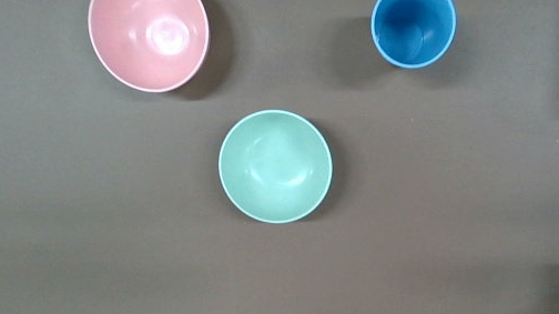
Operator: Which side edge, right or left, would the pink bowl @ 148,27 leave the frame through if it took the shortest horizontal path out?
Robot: Left
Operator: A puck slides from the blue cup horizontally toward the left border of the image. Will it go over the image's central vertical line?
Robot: Yes
